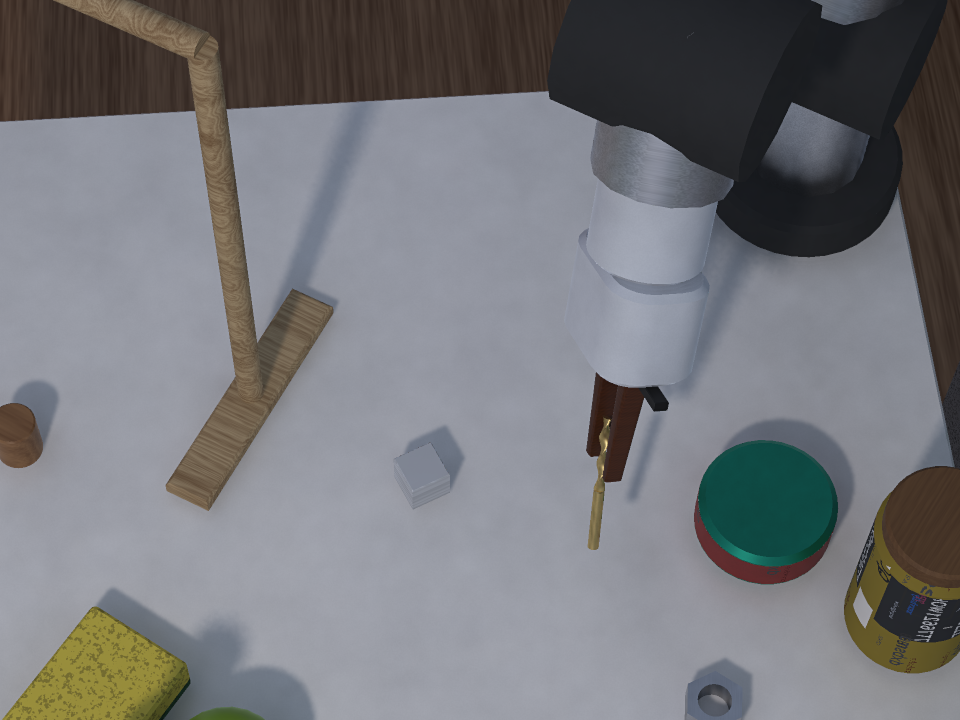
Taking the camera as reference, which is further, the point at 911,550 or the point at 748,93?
the point at 911,550

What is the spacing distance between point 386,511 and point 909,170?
1086 millimetres

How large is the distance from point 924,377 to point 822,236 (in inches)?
4.42

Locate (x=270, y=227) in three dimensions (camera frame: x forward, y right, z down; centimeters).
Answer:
(153.6, -13.9, -8.8)

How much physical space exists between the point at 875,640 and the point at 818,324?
0.776ft

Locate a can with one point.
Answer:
(765, 512)

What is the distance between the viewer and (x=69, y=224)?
1.534 m

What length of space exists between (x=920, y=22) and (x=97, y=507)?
0.578 m

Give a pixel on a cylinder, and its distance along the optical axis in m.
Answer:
(19, 436), 1.417 m

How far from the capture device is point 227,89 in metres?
2.393

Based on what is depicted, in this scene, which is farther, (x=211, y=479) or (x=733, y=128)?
(x=211, y=479)

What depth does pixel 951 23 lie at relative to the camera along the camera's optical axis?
2.452m

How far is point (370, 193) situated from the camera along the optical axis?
1.551 meters

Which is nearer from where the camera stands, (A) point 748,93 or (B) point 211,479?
(A) point 748,93

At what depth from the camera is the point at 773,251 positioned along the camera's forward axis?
152.8cm

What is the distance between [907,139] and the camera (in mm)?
2378

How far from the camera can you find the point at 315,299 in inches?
58.92

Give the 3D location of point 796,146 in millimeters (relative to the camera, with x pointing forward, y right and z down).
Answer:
(1470, 200, -135)

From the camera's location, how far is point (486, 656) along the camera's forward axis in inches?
54.67
